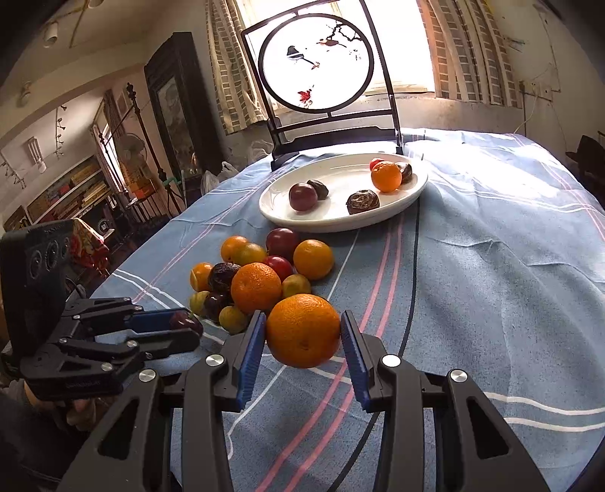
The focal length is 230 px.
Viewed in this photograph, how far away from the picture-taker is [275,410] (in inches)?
4.95

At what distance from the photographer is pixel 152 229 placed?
8.716ft

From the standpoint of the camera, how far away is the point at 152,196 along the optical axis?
2.38m

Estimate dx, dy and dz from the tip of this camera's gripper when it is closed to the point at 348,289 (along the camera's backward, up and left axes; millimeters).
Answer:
(-74, 8, -38)

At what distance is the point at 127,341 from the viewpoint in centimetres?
11.3

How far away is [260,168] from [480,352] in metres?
0.67

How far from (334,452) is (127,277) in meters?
0.44

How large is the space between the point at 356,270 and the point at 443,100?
1.18m

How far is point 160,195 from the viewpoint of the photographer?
224.5cm

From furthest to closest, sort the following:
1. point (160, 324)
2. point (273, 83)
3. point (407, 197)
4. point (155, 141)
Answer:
point (155, 141)
point (273, 83)
point (407, 197)
point (160, 324)

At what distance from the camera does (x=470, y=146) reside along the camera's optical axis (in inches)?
17.08

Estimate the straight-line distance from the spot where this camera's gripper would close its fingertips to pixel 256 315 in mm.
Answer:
29

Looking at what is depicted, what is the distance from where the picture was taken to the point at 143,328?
0.15 m

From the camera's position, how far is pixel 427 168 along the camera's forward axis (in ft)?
1.18

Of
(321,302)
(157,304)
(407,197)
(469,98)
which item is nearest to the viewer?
(321,302)

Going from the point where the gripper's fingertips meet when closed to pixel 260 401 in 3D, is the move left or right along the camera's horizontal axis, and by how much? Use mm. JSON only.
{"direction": "left", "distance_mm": 30}

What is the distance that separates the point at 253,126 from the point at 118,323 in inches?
55.13

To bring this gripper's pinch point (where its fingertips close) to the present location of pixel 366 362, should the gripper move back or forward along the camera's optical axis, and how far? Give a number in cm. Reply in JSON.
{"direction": "back", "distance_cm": 5.0}

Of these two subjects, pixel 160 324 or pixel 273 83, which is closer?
pixel 160 324

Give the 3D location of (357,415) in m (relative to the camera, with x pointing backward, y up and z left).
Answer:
(-0.111, -0.093, -0.032)

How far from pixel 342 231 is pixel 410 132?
538 mm

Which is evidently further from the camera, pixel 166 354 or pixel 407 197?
pixel 407 197

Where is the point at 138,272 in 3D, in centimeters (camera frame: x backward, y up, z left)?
(-35.1, -2.7, 30.6)

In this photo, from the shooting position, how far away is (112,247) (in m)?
2.76

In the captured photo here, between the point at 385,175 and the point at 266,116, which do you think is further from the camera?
the point at 266,116

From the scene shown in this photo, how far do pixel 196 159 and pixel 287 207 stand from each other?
5.237ft

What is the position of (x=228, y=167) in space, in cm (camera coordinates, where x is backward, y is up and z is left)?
(-134.8, 57.2, 47.9)
